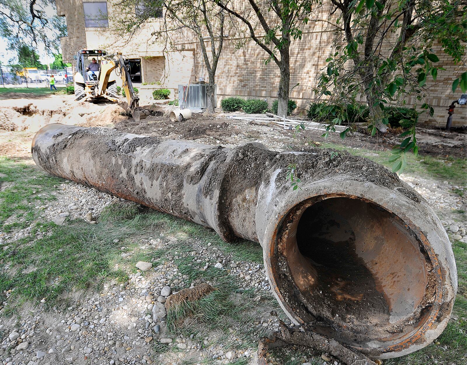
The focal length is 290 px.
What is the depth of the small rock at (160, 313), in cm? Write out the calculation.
Opposite edges: (157, 302), (157, 322)
Physical span ≈ 15.8 cm
Span in the image = 322 − 302 = 20 px
Distance = focal length × physical span ÷ span in the image = 290 × 15.8 ÷ 20 = 229.1 cm
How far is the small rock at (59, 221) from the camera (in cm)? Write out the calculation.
Opposite edges: (51, 220), (64, 221)
Physical span ≈ 16.1 cm
Span in the image = √((64 − 51)² + (221 − 220)²) = 13 px
Distance = focal length × physical span ÷ span in the image = 290 × 16.1 ÷ 13 = 359.2 cm
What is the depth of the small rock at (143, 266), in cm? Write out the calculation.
Opposite edges: (135, 265), (151, 267)
Physical span ≈ 16.0 cm
Span in the image = √((151 − 135)² + (267 − 265)²) = 16 px
Distance = focal length × physical span ÷ span in the image = 290 × 16.0 ÷ 16 = 290.0 cm
